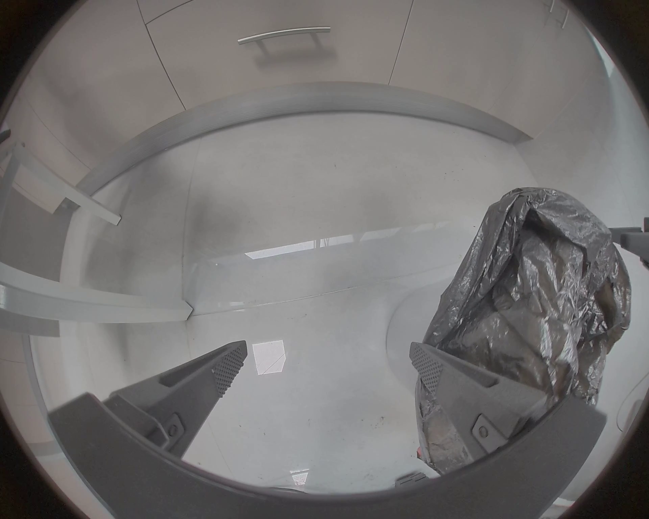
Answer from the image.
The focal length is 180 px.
closest to lens, pixel (321,205) or pixel (212,362) ... pixel (212,362)
closest to lens, pixel (464,140) or pixel (453,222) ... pixel (453,222)
closest to lens, pixel (412,174) or pixel (225,400) ... pixel (225,400)
lens-to-pixel (460,158) distance ... 38 centimeters
